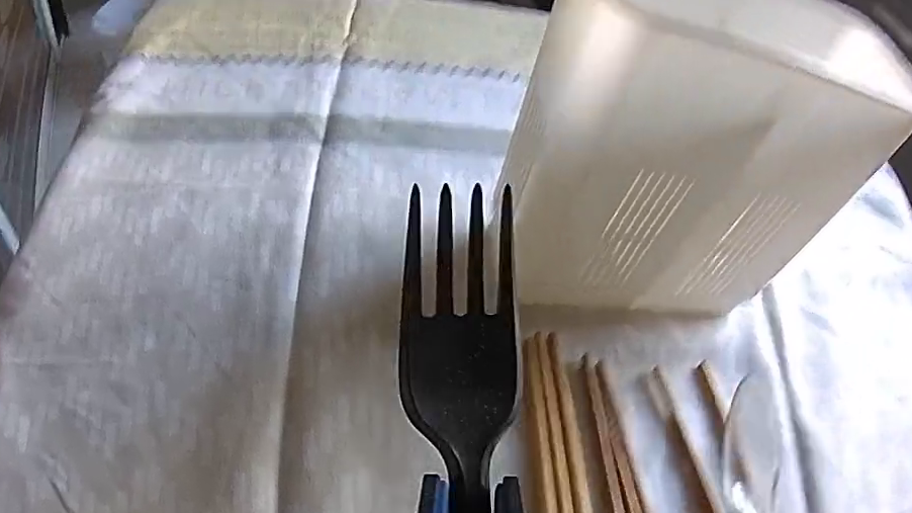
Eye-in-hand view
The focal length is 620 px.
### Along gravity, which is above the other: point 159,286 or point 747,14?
Point 747,14.

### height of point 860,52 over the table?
0.148 m.

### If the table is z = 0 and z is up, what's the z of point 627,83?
0.133 m.

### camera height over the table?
0.233 m.

